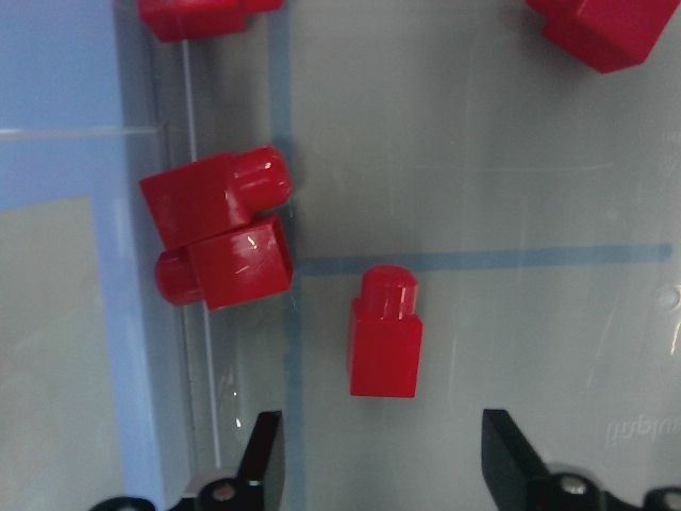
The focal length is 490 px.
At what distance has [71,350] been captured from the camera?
0.573 ft

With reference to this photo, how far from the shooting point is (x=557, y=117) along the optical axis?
0.799 feet

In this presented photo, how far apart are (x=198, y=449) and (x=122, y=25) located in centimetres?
21.2

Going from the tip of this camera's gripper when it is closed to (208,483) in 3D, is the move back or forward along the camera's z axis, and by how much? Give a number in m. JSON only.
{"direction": "back", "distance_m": 0.050}

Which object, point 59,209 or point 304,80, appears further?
point 304,80

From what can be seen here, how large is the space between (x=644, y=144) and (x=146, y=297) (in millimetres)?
254

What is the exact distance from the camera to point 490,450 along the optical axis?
15.1 cm

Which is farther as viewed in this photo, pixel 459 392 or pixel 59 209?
pixel 459 392

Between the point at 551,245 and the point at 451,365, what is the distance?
8.3 cm

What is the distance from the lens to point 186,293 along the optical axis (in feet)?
0.705

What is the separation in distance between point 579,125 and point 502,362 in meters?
0.130

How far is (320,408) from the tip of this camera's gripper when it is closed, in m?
0.116

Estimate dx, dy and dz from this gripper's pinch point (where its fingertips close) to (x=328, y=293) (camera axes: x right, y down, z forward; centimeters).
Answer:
(-2.0, -3.9, 9.6)

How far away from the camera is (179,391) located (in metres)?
0.257

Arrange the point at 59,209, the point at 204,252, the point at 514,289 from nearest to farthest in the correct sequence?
1. the point at 59,209
2. the point at 204,252
3. the point at 514,289

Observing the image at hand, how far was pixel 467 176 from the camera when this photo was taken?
0.247 m

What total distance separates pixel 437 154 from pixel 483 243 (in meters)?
0.052

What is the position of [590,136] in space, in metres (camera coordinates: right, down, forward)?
(0.123, -0.060, 0.247)

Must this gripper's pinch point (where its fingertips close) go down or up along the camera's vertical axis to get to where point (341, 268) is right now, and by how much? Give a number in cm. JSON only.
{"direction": "up", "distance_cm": 5.2}

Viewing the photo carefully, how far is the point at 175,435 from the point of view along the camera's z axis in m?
0.257

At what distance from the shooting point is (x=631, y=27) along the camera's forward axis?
201 millimetres

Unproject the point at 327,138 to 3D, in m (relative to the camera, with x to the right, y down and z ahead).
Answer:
(-0.008, -0.057, 0.238)

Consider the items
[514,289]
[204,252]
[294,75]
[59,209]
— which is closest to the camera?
[59,209]

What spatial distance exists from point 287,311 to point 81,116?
129 mm

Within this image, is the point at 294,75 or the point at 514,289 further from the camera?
the point at 514,289

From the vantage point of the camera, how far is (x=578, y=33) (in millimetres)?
212

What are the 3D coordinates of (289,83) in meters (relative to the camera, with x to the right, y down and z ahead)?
(-0.025, -0.081, 0.231)
